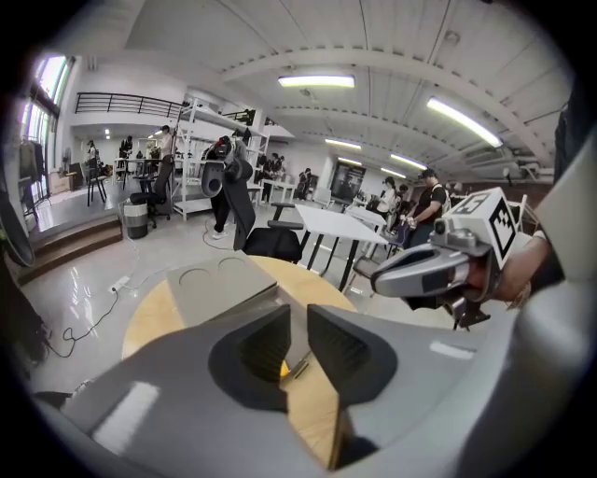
The camera sees the point at (381, 143) at a depth of 360.9 centimeters.
From the camera's viewpoint, the closer of the point at (387, 284) and the point at (210, 289) is the point at (387, 284).
The point at (275, 150) has a depth from the camera of 479.4 centimeters.
The range from the camera to the point at (257, 261) is 50.6 centimeters.
